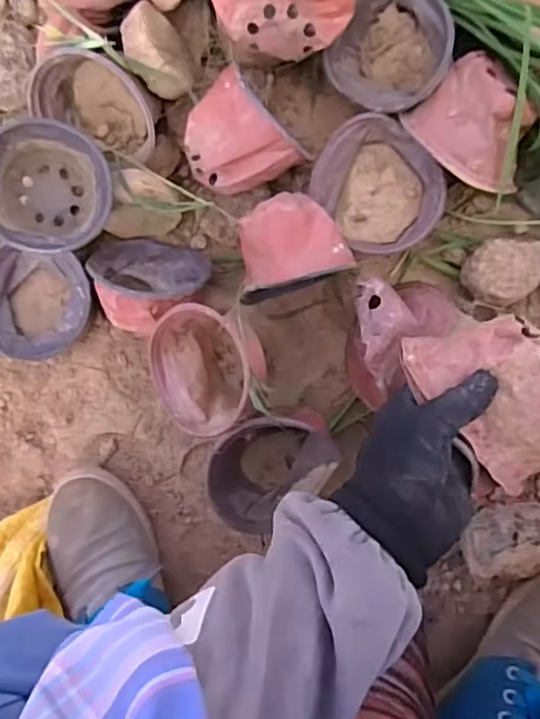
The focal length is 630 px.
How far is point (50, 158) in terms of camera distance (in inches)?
21.30

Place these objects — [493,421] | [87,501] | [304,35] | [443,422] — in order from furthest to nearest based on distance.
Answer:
[87,501], [304,35], [493,421], [443,422]

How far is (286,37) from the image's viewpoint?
1.523ft

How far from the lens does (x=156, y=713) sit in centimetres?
26.1

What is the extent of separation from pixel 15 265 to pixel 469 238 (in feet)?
1.303

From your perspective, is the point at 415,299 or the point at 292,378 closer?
the point at 415,299

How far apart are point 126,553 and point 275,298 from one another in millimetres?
256

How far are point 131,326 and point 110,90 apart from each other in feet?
0.669

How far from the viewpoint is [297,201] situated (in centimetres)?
48.0

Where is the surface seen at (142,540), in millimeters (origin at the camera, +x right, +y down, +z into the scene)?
(-111, 158, 546)

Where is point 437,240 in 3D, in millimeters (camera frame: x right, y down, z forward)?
(145, -103, 543)

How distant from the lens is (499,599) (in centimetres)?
52.8

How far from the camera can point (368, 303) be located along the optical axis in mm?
465

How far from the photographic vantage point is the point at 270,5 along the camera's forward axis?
45.1 centimetres

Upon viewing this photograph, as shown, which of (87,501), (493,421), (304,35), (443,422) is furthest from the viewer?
(87,501)

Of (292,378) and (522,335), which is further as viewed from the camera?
(292,378)

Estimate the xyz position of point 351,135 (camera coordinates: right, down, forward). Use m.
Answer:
(0.066, -0.181, 0.505)

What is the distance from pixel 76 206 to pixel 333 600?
0.410 m

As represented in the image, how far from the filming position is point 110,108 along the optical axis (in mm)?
540

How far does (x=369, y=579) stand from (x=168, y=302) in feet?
0.970

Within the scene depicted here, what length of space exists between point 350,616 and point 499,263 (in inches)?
12.54

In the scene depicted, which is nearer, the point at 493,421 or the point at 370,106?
the point at 493,421

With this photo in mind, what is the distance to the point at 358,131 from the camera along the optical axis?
50.7 cm
